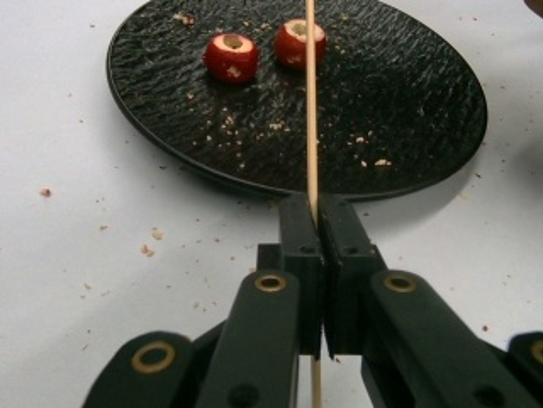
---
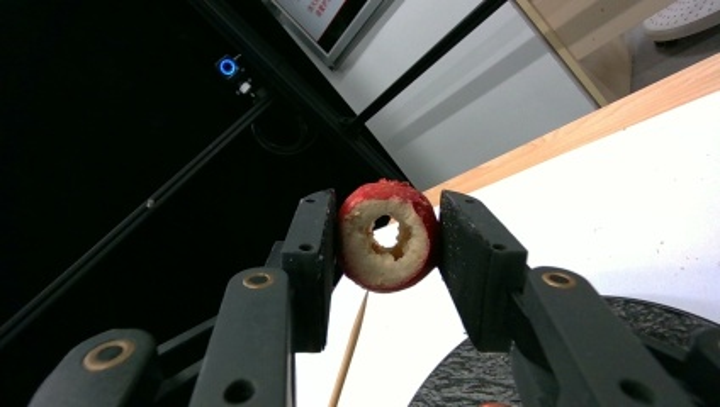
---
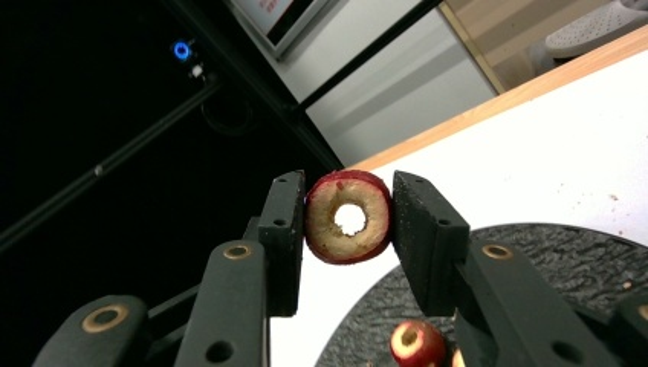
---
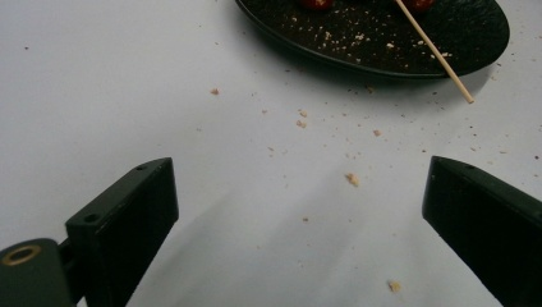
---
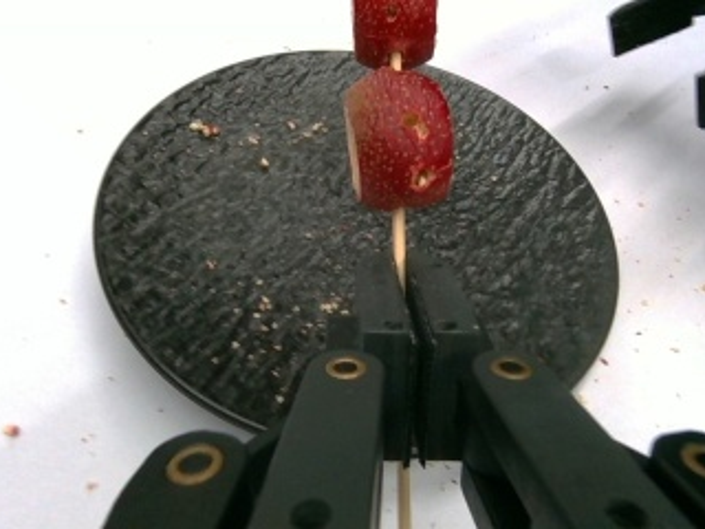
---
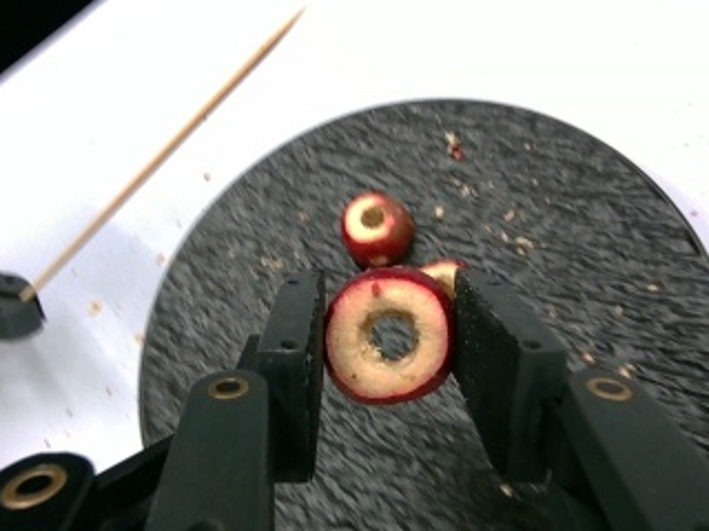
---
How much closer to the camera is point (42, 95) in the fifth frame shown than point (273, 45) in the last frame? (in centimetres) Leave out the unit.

7.0

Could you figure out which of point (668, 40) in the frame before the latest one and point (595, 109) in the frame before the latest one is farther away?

point (668, 40) in the frame before the latest one

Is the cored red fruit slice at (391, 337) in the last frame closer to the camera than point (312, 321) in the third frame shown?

yep

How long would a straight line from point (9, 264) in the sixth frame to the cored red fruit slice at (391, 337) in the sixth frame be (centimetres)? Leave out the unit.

24.2

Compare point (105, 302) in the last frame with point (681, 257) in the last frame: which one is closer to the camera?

point (681, 257) in the last frame

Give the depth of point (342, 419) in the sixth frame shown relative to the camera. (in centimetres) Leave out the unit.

17.7

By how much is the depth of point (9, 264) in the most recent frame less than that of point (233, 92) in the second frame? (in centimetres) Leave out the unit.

107.8

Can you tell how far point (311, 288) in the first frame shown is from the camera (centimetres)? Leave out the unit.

7.7

